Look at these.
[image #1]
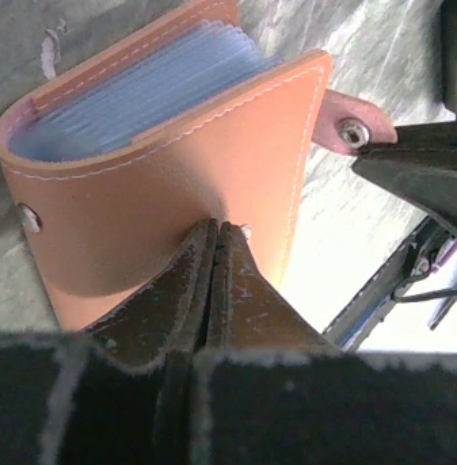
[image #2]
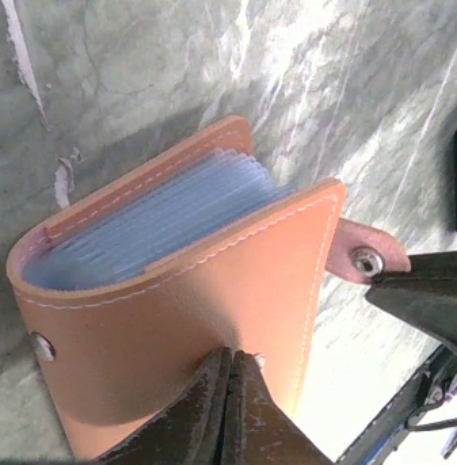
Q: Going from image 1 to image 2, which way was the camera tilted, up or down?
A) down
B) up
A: B) up
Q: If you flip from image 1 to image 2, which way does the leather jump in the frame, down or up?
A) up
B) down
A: B) down
